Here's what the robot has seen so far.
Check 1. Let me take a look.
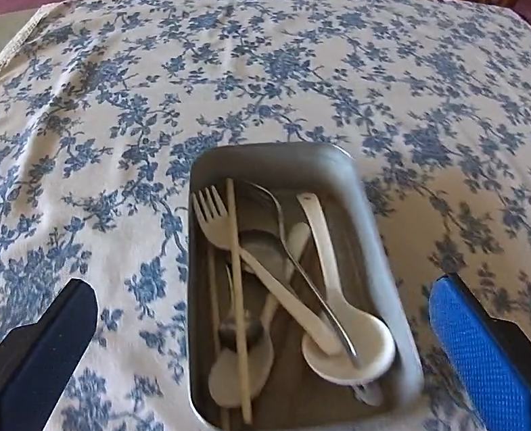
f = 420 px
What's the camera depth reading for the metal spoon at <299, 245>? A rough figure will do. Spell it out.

Thirty-one centimetres.

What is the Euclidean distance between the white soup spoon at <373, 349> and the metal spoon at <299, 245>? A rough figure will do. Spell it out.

Ten centimetres.

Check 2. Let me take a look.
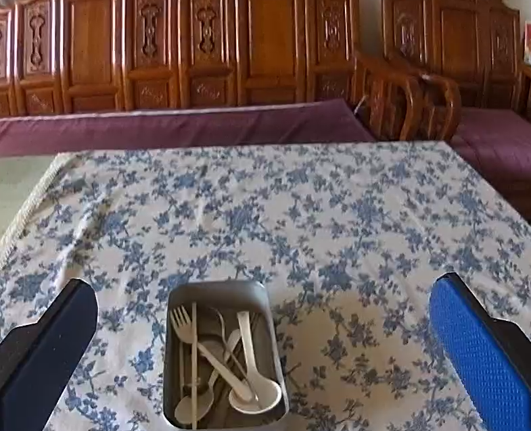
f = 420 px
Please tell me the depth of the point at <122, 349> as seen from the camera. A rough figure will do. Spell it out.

Forty-nine centimetres.

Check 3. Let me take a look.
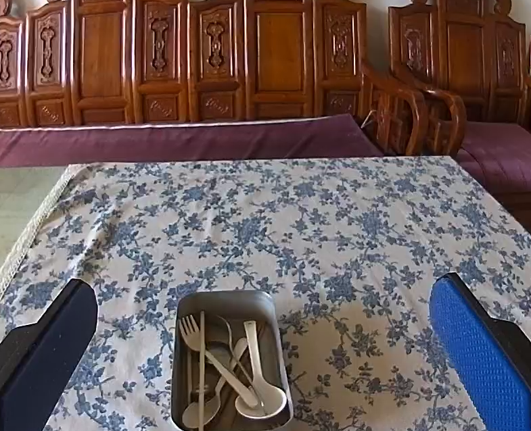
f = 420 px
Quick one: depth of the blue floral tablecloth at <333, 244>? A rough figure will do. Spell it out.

Seventy-two centimetres.

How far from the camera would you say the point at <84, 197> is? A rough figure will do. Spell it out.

Eighty-two centimetres.

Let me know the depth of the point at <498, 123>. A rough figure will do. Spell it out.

One hundred fifty-seven centimetres.

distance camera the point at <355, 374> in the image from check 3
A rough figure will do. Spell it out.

Forty-eight centimetres.

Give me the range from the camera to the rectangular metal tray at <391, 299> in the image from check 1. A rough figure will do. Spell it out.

Twenty-four centimetres.

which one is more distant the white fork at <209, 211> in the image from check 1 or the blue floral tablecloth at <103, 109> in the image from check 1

The blue floral tablecloth.

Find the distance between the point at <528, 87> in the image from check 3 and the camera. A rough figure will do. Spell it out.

One hundred fifty-five centimetres.

